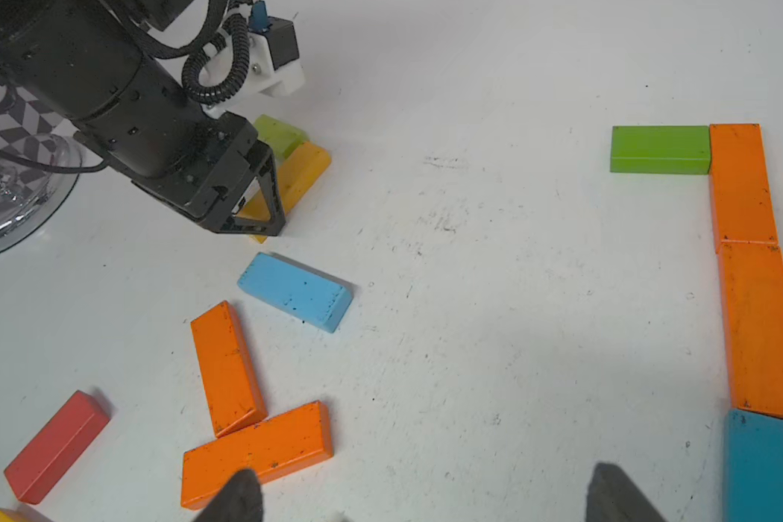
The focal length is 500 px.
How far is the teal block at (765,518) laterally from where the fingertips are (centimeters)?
right: 14.9
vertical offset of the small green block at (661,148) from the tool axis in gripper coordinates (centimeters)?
down: 2.6
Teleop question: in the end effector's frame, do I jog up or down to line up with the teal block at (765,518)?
down
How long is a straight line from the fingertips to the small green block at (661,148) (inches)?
11.8
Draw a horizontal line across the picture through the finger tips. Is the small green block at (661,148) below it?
no
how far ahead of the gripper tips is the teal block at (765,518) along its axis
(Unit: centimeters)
7.1
